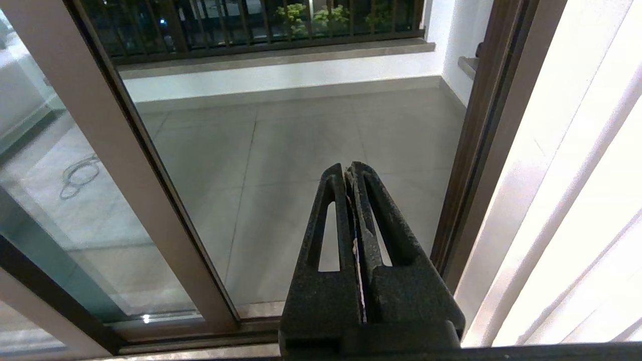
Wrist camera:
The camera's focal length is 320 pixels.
Range to the spot at (25, 285)? -> 65.1 centimeters.
